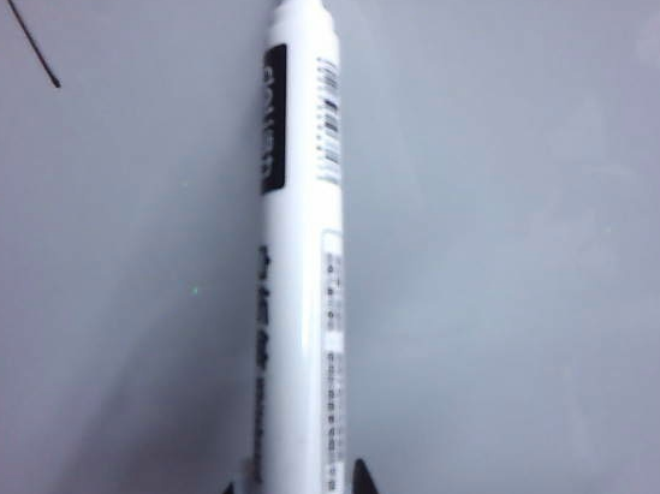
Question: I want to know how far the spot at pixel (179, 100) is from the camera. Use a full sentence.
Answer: The estimated depth of the spot at pixel (179, 100) from the camera is 14.4 cm.

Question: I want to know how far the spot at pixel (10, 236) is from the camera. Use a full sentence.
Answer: The estimated depth of the spot at pixel (10, 236) from the camera is 14.3 cm.

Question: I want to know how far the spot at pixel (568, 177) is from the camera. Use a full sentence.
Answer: The estimated depth of the spot at pixel (568, 177) from the camera is 14.0 cm.

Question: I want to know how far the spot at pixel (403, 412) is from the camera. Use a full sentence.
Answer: The estimated depth of the spot at pixel (403, 412) from the camera is 14.7 cm.

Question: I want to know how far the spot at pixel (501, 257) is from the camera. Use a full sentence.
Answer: The estimated depth of the spot at pixel (501, 257) from the camera is 14.3 cm.

